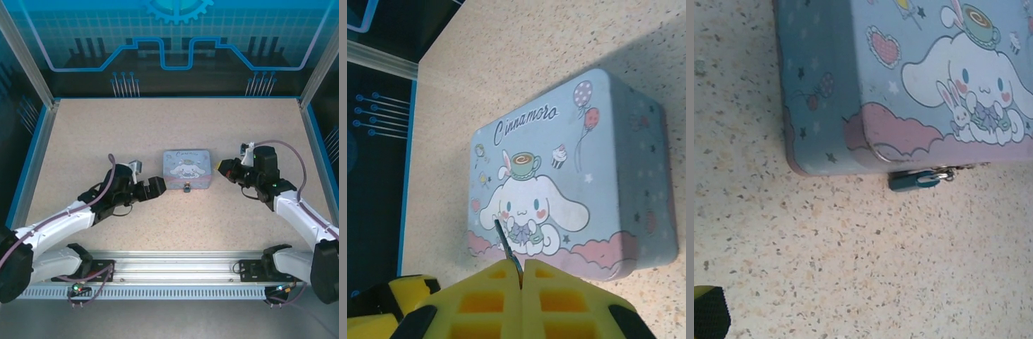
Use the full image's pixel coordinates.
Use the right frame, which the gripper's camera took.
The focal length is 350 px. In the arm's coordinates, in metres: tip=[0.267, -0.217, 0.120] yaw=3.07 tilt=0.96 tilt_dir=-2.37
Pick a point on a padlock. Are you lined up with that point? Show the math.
Padlock: at (913, 179)
Spot straight below the gripper: (743, 276)
Offset right in the image ≈ 0.096 m
Offset up in the image ≈ 0.057 m
Image right, in the arm's axes = (cos(yaw), sin(yaw)) = (cos(3.07), sin(3.07)) = (-0.997, 0.072)
Image up, in the arm's axes = (-sin(yaw), cos(yaw)) = (-0.072, -0.997)
Move = offset right · image right + offset up · image up = 0.096 · (-0.997, 0.072) + 0.057 · (-0.072, -0.997) = (-0.100, -0.050) m
New position = tip + move = (0.267, -0.217) + (-0.100, -0.050) = (0.167, -0.267) m
Length of the move = √((-0.100)² + (-0.050)²) = 0.112 m
Lined up (within 0.02 m)? 0.112 ≥ 0.02, so no
